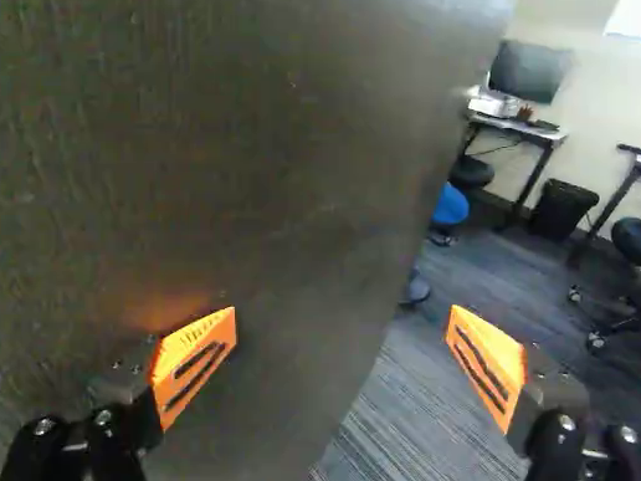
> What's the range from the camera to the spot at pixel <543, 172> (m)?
Estimated at 2.50 m.
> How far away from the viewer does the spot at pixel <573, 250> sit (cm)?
The depth is 225 cm.
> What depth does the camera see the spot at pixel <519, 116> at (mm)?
Around 2474 mm.
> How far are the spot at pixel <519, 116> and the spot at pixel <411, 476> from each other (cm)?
About 278 cm.
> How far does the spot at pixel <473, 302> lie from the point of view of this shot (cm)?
157 cm, roughly.
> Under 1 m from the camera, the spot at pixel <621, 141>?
Nope.
